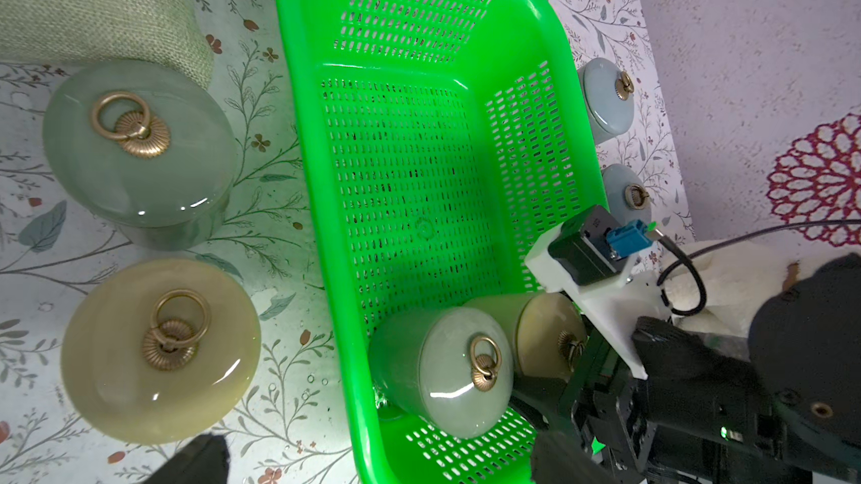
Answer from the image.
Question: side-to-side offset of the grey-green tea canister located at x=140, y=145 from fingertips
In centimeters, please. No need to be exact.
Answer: left 11 cm

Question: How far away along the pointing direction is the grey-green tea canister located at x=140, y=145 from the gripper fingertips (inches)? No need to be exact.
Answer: about 4 in

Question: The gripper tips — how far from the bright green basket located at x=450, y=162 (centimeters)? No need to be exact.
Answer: about 30 cm

